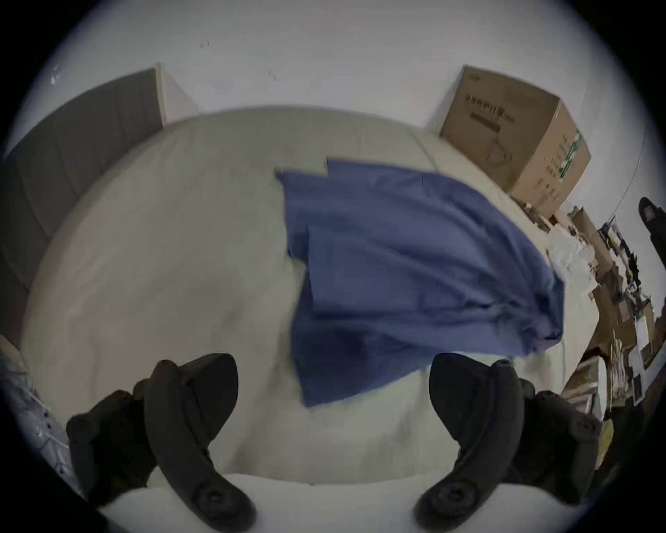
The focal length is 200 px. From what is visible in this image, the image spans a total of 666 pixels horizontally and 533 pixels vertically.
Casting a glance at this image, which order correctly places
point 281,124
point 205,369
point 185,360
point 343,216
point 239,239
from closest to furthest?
1. point 205,369
2. point 185,360
3. point 239,239
4. point 343,216
5. point 281,124

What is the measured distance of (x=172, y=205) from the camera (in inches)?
9.20

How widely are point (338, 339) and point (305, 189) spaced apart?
0.731 feet

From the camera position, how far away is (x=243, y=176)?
292 millimetres

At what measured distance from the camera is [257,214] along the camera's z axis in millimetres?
241

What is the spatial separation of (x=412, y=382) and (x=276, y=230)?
217mm

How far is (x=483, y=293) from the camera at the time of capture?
0.678 feet

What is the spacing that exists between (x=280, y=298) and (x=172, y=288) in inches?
4.73

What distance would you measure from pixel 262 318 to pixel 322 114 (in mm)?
818

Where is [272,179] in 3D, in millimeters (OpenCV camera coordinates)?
(-100, -145, 294)

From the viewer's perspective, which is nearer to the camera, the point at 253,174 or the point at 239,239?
the point at 239,239

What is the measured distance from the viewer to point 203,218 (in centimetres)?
22.4

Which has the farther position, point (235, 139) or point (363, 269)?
point (235, 139)

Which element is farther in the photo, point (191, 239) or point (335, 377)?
point (191, 239)

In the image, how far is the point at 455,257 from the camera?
9.01 inches

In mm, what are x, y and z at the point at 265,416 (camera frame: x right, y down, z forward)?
(-51, 113, 116)

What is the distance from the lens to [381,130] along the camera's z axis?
59.9 cm

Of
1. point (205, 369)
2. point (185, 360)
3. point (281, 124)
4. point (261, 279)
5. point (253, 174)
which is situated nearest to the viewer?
point (205, 369)

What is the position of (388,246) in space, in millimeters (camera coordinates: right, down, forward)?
(66, -25, 227)

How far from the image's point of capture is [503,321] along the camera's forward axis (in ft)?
0.622

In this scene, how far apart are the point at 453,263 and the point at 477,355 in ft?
0.389

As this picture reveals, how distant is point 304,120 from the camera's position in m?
0.552

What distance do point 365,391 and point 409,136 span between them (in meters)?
0.826
